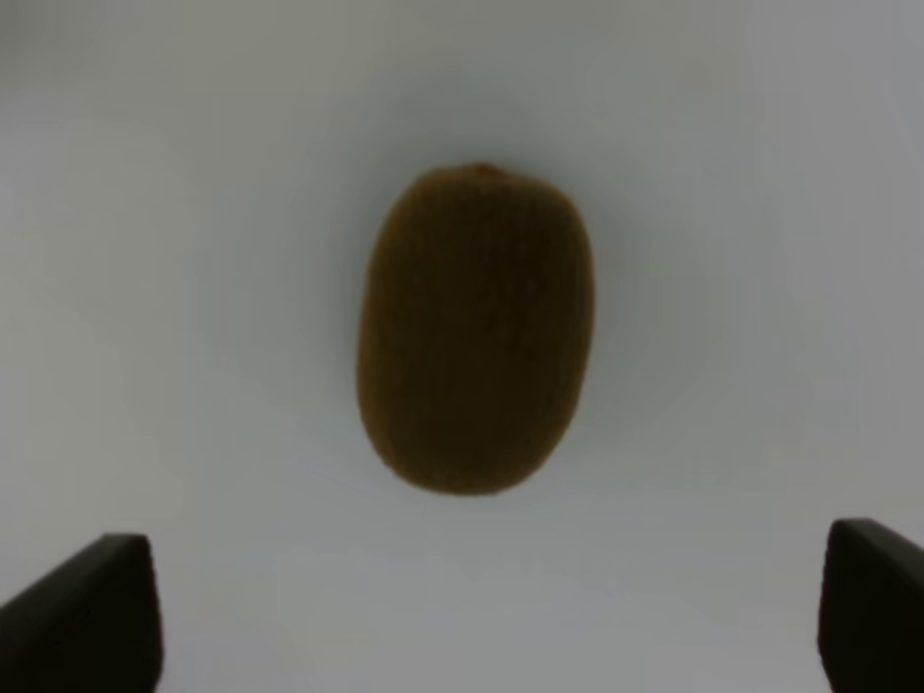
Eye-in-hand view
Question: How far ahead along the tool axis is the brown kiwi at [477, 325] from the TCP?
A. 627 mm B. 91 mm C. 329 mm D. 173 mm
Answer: B.

